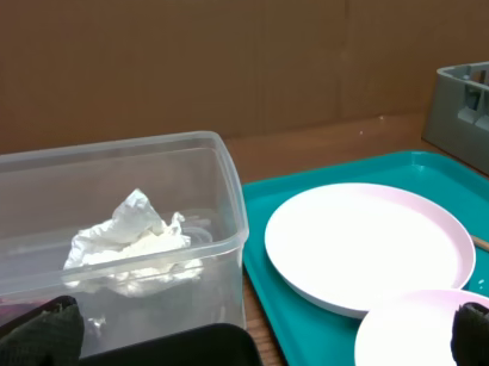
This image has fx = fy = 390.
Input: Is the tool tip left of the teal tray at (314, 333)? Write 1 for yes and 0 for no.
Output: 1
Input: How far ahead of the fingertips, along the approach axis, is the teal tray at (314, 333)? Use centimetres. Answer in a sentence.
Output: Projected onto the approach axis, the distance from the fingertips to the teal tray at (314, 333) comes to 14.0 cm.
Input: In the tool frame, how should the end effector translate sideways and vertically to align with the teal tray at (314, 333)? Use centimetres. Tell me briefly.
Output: Move the gripper 3.4 cm right and 15.8 cm down.
